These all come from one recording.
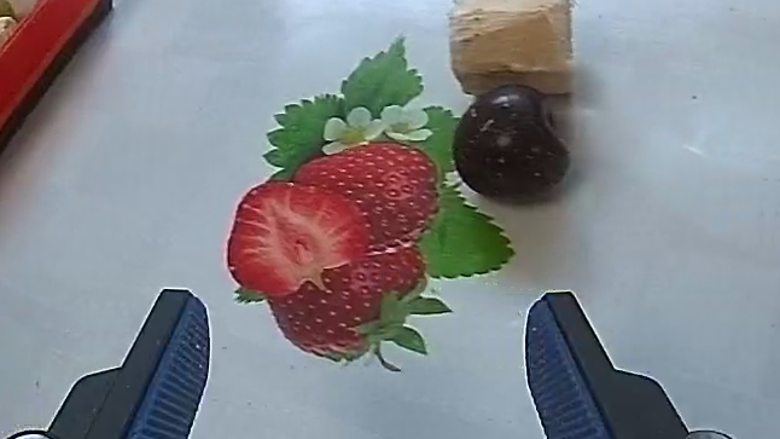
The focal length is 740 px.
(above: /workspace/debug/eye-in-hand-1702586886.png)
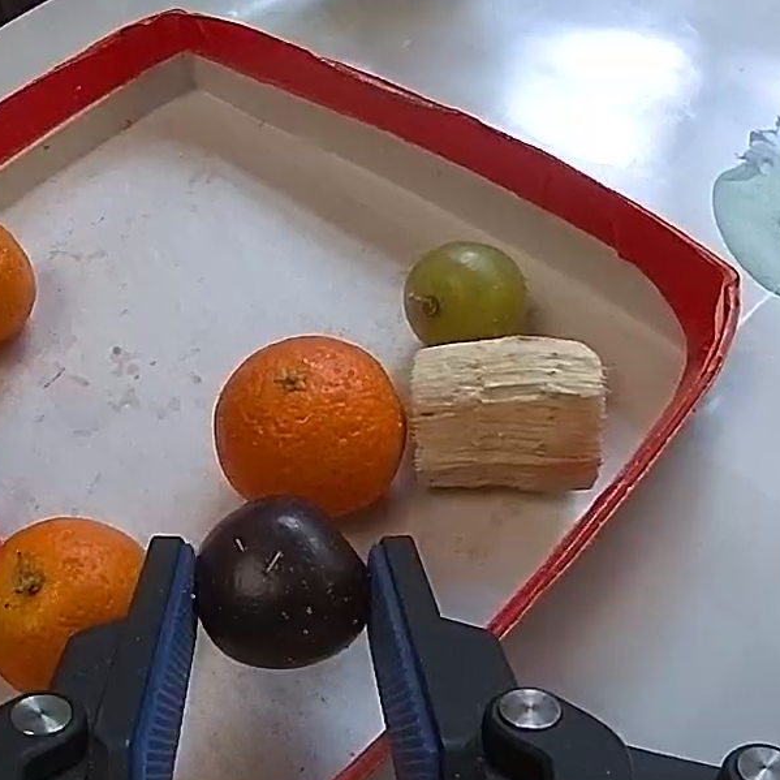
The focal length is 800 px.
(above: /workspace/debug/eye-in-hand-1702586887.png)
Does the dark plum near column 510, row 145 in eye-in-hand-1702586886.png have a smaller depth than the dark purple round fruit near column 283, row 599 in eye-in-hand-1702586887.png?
no
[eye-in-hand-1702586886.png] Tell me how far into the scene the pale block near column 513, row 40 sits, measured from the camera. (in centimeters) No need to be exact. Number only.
18
